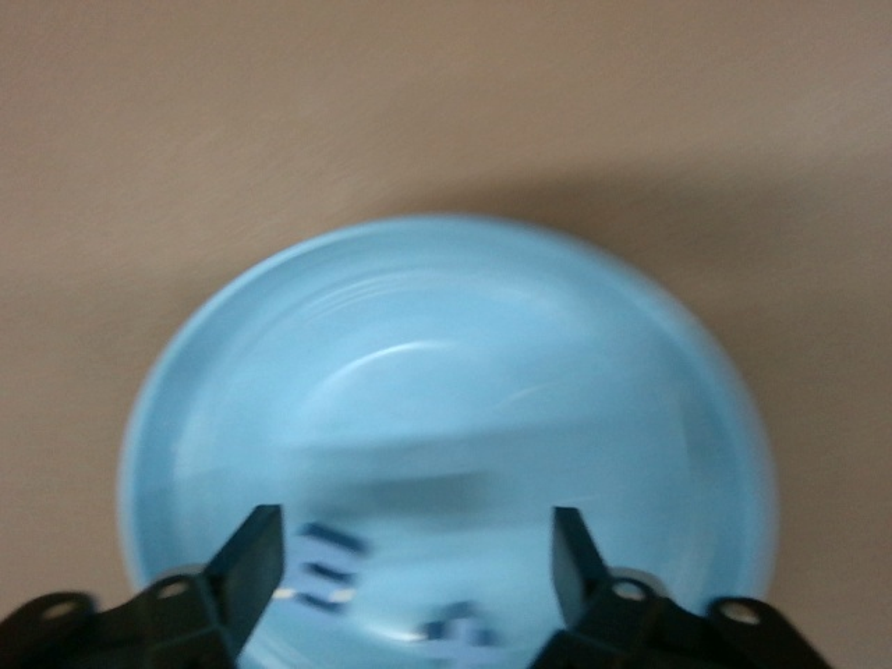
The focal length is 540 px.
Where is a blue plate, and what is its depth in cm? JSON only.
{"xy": [416, 382], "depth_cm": 17.8}
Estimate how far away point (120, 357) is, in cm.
18.8
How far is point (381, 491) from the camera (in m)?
0.187
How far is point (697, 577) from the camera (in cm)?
17.4
